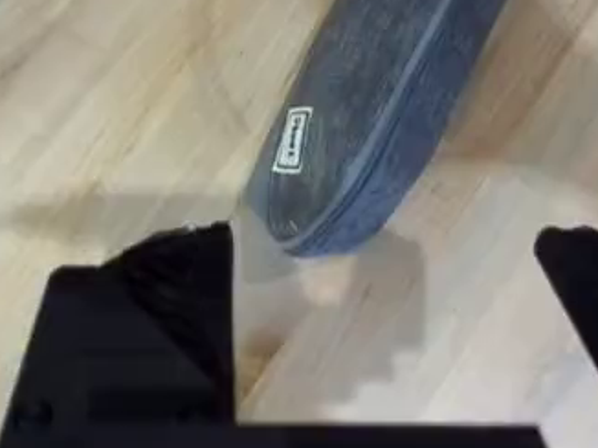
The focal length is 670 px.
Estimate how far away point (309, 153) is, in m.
0.337
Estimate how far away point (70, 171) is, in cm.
39.9
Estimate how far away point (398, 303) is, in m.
0.404
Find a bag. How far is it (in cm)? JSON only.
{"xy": [387, 63], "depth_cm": 33.3}
